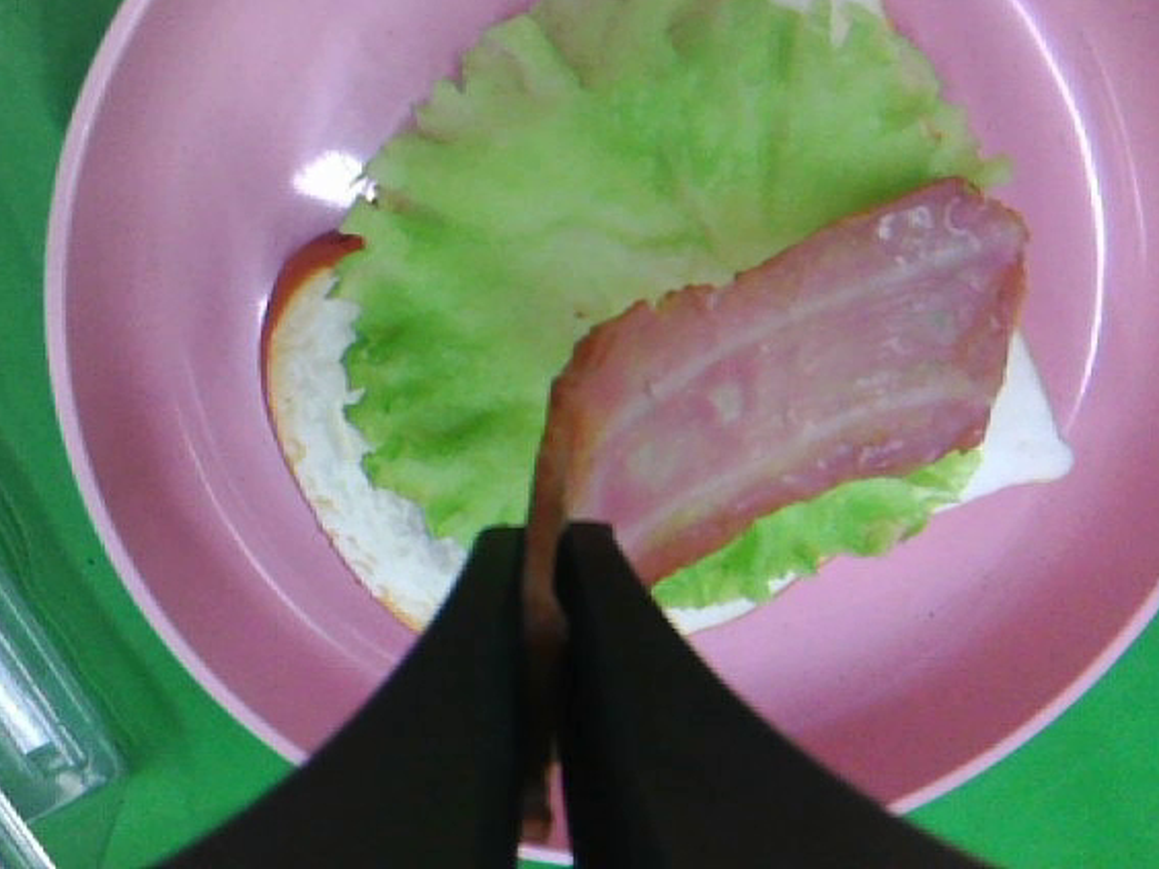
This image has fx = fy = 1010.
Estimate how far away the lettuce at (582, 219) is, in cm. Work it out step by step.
True span ≈ 10.7 cm
Endpoints: (352, 385), (870, 13)
Span in pixels = √((870 − 352)² + (385 − 13)²) = 638 px
Distance from the camera = focal length × true span ÷ span in pixels = 1010 × 10.7 ÷ 638 = 16.9 cm
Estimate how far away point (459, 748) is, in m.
0.07
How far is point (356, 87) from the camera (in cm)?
18.5
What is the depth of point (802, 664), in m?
0.21
